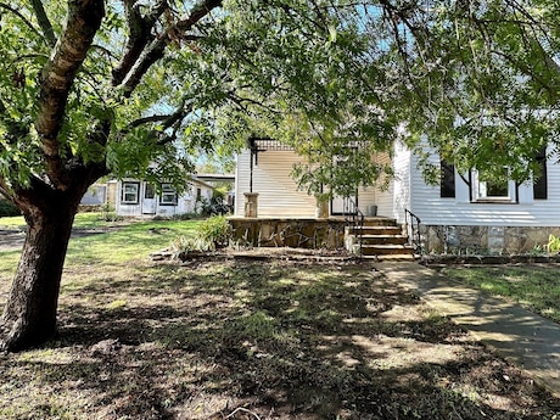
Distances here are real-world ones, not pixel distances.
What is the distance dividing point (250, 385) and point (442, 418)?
1.40 metres

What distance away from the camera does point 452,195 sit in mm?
9716

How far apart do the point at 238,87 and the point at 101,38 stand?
2761mm

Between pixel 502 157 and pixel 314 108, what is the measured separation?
2274 millimetres

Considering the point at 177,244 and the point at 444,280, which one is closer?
the point at 444,280

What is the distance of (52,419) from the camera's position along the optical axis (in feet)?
7.79

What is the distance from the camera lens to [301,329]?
394 centimetres

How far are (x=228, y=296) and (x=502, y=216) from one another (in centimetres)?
859

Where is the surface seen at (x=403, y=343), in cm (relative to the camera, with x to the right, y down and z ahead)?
(128, 137, 355)

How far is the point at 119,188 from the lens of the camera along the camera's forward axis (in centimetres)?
2439

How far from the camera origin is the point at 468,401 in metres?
2.53

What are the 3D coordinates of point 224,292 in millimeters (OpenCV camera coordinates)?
(-849, 1275, 5417)

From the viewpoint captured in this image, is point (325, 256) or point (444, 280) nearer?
point (444, 280)

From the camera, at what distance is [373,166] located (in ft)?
23.4

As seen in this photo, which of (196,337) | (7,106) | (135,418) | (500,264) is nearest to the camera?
(135,418)

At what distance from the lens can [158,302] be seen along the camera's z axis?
4.97 metres

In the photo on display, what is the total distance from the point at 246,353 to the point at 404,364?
57.3 inches

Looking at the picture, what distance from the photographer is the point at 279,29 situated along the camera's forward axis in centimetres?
359

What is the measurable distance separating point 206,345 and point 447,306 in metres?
3.37

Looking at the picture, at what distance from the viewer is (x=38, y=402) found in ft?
8.39

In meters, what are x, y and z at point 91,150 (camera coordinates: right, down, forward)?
(-1.49, -0.48, 2.74)

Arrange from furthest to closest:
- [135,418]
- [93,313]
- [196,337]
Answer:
[93,313]
[196,337]
[135,418]

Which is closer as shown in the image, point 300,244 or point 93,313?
point 93,313
